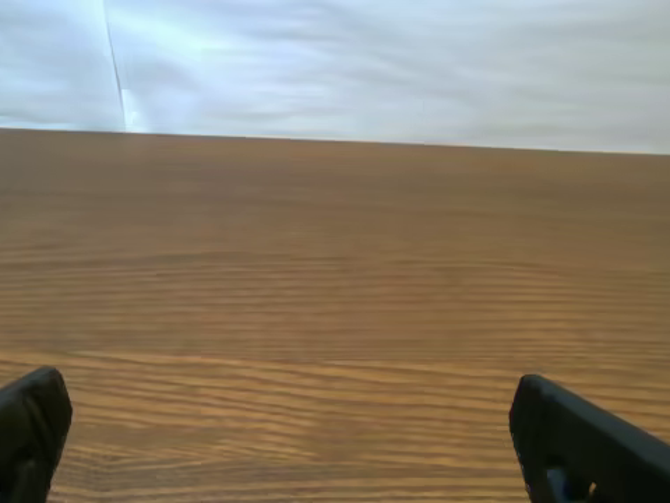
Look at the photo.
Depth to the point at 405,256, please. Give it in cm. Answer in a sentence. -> The estimated depth of the point at 405,256 from the camera is 43.3 centimeters.
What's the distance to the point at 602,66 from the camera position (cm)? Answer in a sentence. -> The estimated depth of the point at 602,66 from the camera is 60.3 centimeters.
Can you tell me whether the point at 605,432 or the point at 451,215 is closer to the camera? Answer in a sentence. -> When the point at 605,432 and the point at 451,215 are compared by distance to the camera, the closer is the point at 605,432.
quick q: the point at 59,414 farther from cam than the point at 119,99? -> no
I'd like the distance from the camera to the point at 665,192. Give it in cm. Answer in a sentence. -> The range from the camera to the point at 665,192 is 59.5 centimeters.
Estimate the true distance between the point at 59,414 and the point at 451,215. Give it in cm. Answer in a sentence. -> The direct distance between the point at 59,414 and the point at 451,215 works out to 45.6 centimeters.
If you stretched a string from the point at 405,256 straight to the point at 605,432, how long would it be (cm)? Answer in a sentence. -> As the crow flies, the point at 405,256 to the point at 605,432 is 35.7 centimeters.
